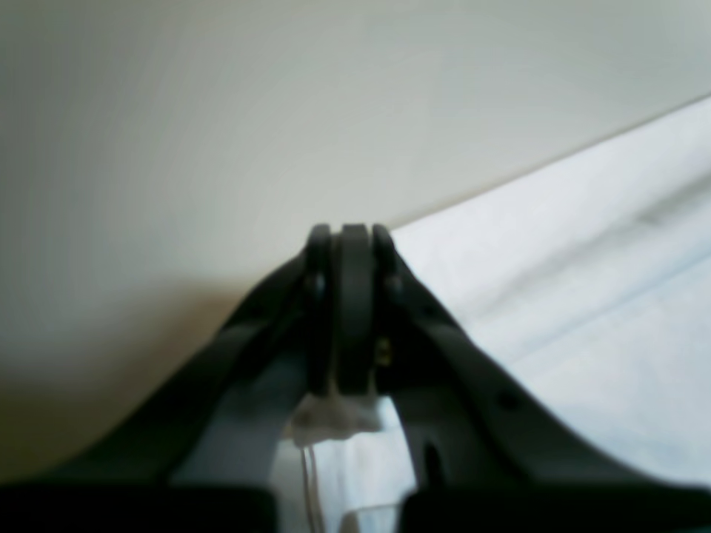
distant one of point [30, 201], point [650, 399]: point [30, 201]
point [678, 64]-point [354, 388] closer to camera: point [354, 388]
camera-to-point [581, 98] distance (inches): 8
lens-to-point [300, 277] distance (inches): 4
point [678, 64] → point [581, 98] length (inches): 2
